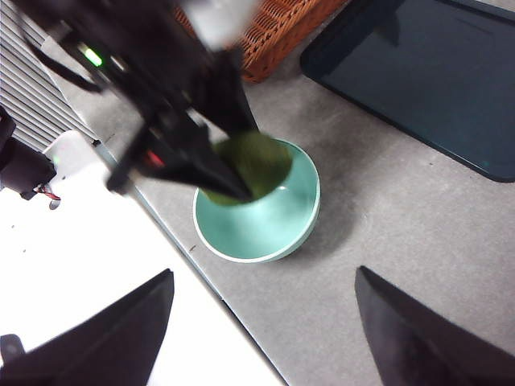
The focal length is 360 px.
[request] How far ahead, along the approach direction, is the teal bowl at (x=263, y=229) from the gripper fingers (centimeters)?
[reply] 21.7
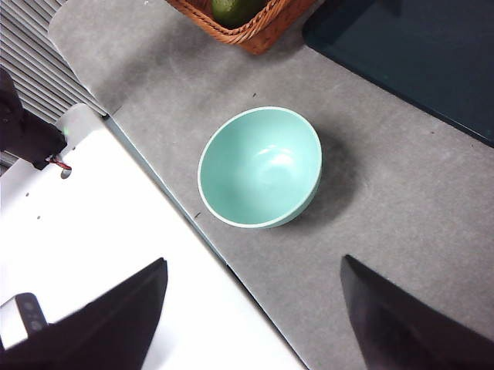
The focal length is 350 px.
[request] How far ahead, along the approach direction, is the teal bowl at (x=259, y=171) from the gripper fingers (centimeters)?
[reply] 24.4
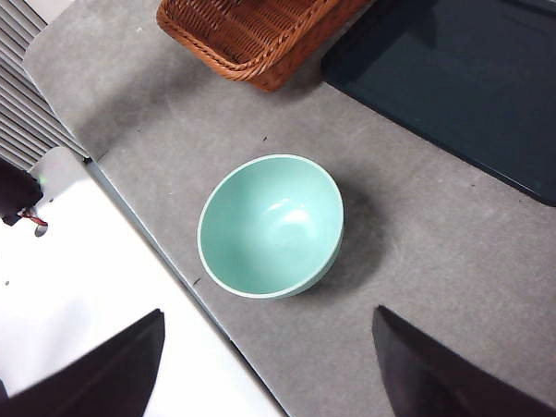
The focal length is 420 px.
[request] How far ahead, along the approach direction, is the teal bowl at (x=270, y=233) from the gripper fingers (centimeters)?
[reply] 23.9
